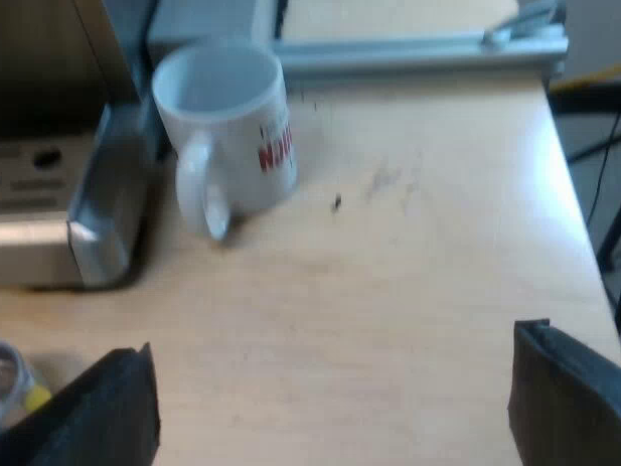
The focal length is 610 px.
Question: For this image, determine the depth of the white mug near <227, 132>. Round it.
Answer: About 0.37 m.

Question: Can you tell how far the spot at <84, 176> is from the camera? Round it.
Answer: About 0.39 m.

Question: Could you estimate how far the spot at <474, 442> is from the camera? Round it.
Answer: About 0.32 m.

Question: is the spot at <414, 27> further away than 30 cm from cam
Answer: Yep.

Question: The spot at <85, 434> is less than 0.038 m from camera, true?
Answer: Nope.

